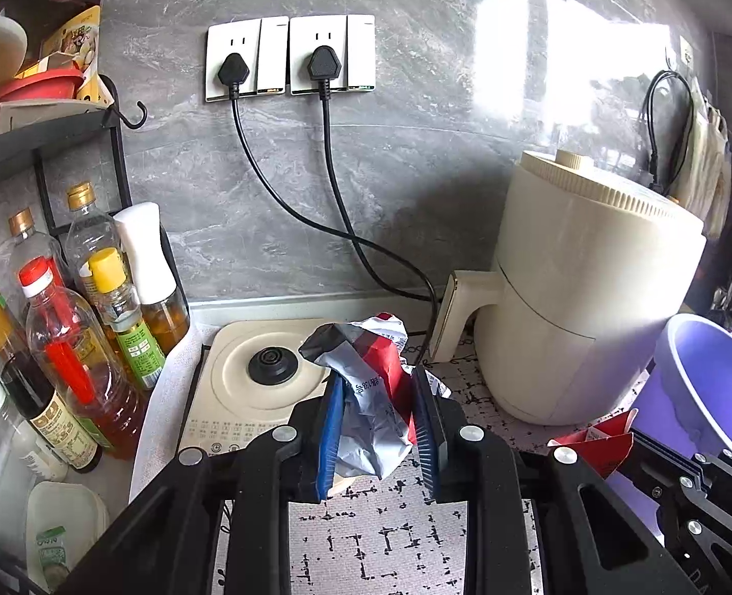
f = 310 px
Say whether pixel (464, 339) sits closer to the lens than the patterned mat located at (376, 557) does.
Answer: No
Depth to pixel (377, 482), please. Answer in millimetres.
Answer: 249 mm
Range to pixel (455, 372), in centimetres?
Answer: 36.4 cm
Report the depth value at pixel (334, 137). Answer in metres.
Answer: 0.302 m
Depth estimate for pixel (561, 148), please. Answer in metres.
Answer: 0.334 m
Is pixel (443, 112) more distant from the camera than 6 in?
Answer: Yes
